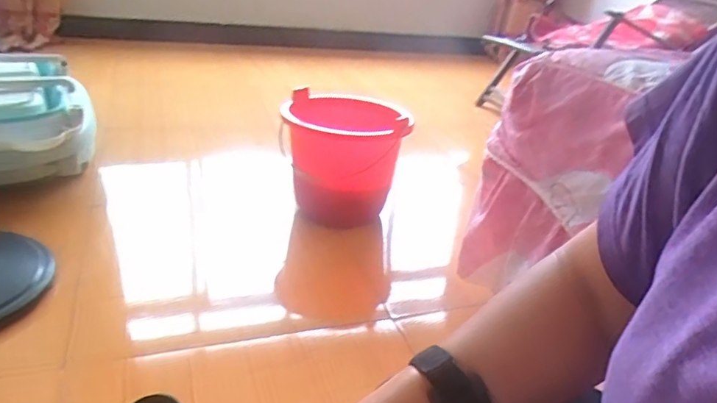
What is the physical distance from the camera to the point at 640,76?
30.42 inches

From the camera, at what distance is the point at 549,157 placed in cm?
88.2

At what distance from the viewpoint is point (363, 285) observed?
1500 mm

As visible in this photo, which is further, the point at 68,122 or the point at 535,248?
the point at 68,122

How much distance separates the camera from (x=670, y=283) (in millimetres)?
225

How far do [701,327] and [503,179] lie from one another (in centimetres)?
82.6

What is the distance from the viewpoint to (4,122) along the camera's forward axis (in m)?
1.224

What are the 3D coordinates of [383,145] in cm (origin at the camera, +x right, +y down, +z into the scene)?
(5.9, -13.4, 126.8)

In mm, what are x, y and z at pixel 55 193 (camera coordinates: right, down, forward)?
(-797, -20, 1411)

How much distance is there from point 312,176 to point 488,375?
96.6cm

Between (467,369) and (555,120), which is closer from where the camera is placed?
(467,369)

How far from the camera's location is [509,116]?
0.978 meters

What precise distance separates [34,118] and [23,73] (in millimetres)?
252

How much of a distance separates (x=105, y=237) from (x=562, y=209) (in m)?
1.318

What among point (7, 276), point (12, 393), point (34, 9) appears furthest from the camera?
point (34, 9)

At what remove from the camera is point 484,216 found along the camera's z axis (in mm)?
1040

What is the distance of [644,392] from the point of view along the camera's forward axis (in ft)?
0.706

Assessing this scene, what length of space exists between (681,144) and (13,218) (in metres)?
1.524

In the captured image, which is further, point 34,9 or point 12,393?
point 34,9

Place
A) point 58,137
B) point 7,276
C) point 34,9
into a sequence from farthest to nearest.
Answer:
point 34,9, point 58,137, point 7,276

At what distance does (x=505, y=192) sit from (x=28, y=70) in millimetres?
1289

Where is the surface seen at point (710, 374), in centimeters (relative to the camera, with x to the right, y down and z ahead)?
(12.3, 6.0, 18.2)

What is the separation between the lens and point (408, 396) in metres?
0.347
